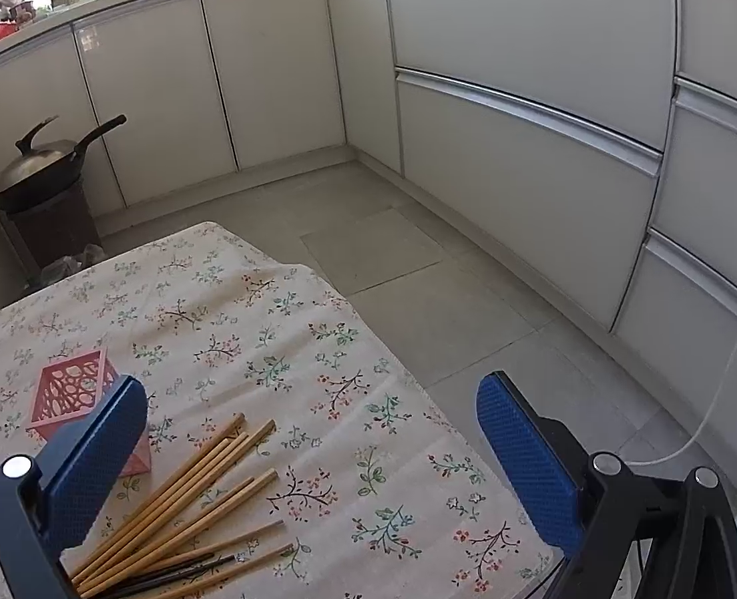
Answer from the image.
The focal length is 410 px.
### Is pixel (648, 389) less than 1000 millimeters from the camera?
yes

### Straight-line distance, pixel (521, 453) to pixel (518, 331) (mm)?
744

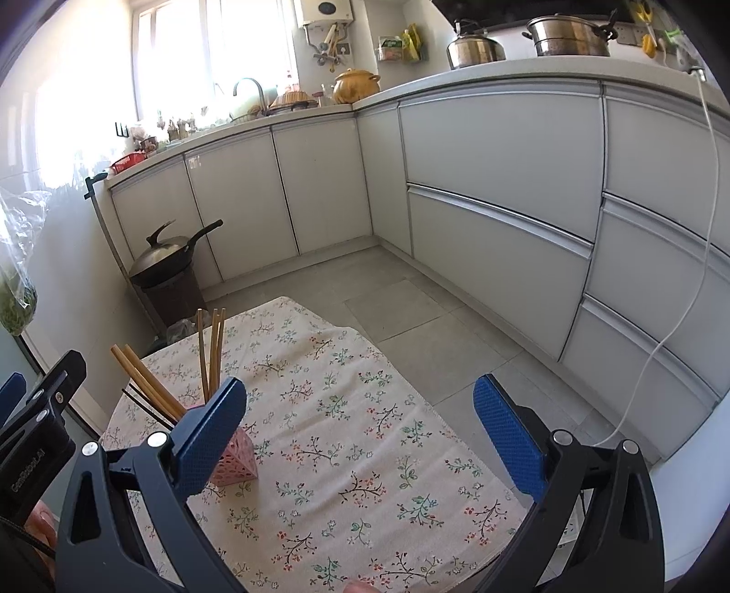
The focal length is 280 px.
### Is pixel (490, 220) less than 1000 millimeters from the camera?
yes

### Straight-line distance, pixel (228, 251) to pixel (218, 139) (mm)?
528

